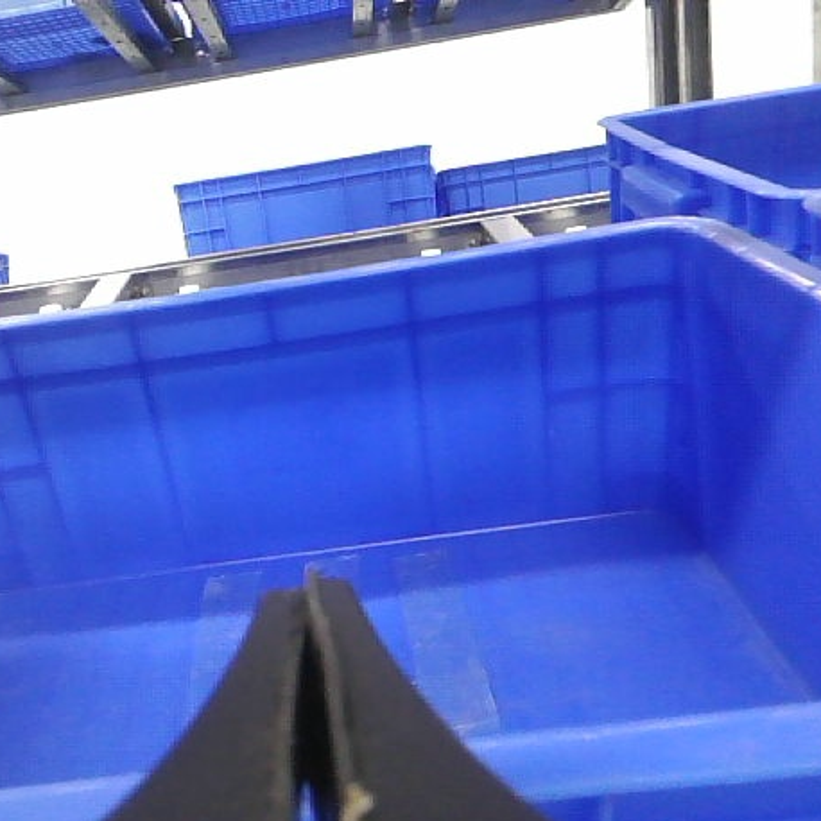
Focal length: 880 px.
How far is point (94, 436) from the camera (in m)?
0.45
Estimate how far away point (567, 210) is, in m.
1.01
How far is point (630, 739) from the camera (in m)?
0.16
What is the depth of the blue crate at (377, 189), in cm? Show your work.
Physical span ≈ 38.5 cm
Edges: (182, 221), (434, 181)
Span in the image = √((434 - 182)² + (221 - 181)²) = 255 px
Distance = focal length · physical span / span in the image = 880 · 38.5 / 255 = 132.9 cm
